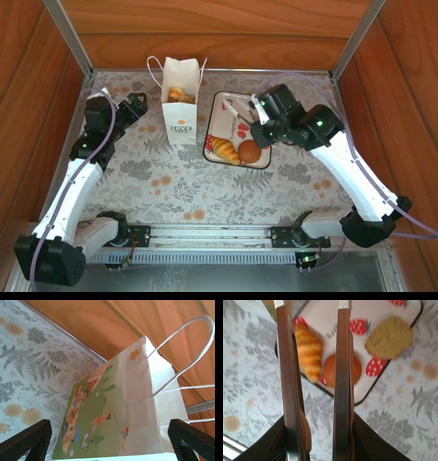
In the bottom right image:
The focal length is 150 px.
Length of the tan lumpy roll near (388, 337)? about 0.119 m
the tan lumpy roll near (388, 337) how wide about 0.085 m
the depth at the golden croissant near (307, 352)? about 0.351 m
What's nearer the camera in this picture, the white strawberry-print tray near (374, 301) or the round dark-brown bun near (329, 370)? the round dark-brown bun
